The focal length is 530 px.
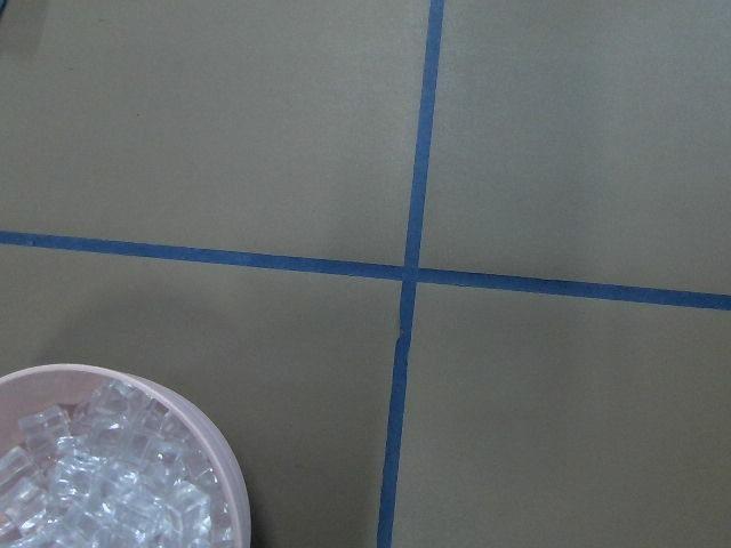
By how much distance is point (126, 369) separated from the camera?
0.39 m

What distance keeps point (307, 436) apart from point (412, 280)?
13.1 cm

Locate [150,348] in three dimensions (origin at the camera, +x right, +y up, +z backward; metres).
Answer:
(-0.158, -0.056, -0.385)

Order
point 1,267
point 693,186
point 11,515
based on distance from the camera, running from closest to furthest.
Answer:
point 11,515 < point 693,186 < point 1,267

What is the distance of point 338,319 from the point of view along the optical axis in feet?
1.22

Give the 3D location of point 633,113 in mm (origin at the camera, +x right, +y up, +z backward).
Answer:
(185, 110, -366)

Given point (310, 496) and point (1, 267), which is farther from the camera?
point (1, 267)

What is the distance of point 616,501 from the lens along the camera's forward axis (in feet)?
1.12

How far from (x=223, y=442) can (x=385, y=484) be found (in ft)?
0.38

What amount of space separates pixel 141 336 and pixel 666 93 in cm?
41.1

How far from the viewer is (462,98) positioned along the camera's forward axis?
380mm

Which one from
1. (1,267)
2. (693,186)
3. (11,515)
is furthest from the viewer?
(1,267)

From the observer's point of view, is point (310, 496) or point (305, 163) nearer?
point (310, 496)

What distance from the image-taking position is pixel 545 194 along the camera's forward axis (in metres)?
0.37

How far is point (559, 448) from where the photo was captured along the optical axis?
349mm

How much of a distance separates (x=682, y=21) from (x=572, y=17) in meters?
0.07

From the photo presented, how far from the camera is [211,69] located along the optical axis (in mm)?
404

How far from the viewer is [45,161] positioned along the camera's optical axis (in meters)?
0.41

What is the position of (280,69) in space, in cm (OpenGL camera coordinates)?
(-6.5, 15.3, -39.8)

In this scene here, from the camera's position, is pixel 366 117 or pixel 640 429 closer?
pixel 640 429

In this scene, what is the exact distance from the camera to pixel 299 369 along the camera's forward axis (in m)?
0.37

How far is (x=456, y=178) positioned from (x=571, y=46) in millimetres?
126

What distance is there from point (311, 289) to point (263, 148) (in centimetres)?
11.1
